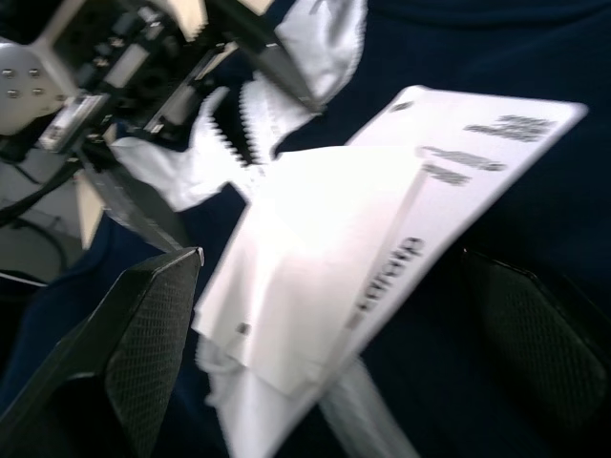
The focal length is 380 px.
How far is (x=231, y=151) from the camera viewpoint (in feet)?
0.575

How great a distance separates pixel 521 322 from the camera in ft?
0.241

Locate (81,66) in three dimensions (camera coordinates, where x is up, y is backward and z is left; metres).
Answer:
(0.065, -0.150, 0.088)

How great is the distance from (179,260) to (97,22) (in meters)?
0.120

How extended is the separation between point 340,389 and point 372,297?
0.025 m

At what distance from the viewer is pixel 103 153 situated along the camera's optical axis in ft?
0.487

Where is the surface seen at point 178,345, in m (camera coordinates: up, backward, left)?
(-0.026, -0.084, 0.027)

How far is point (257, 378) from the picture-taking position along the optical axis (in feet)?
0.341

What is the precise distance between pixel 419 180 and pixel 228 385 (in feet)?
0.266

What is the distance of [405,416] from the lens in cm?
8.5

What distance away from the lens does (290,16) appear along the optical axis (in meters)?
0.176

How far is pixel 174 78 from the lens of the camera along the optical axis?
167 mm

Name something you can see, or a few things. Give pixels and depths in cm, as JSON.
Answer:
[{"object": "tags", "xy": [383, 219], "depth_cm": 9.9}]

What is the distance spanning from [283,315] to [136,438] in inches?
2.03

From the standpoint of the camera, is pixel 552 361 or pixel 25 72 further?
pixel 25 72

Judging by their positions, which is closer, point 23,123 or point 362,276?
point 362,276

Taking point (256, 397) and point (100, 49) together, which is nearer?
point (256, 397)

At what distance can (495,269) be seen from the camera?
0.080 meters
